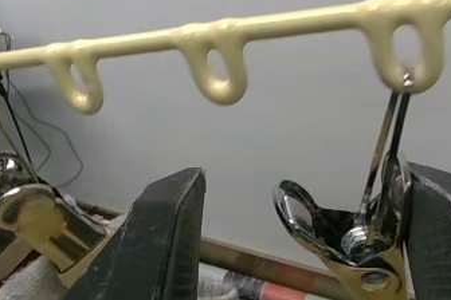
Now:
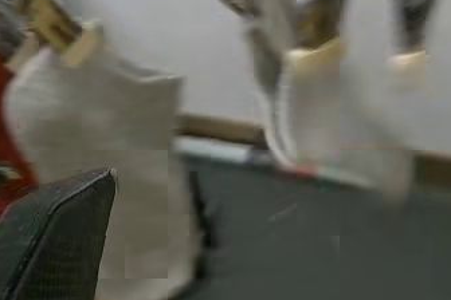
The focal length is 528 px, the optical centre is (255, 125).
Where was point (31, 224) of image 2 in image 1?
on the gripper
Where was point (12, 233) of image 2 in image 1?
on the gripper
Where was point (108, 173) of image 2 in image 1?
on the gripper
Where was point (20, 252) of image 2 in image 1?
on the gripper
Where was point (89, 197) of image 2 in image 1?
on the gripper
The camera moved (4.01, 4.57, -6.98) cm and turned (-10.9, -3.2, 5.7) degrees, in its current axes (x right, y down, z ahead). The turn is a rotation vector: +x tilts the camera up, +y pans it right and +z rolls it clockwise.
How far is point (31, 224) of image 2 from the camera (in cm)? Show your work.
Match in image 1: it moves with the camera, so can't triangulate
Estimated depth ≈ 7.4 cm
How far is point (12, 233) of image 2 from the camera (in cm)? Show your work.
Match in image 1: it moves with the camera, so can't triangulate
Estimated depth ≈ 7.3 cm
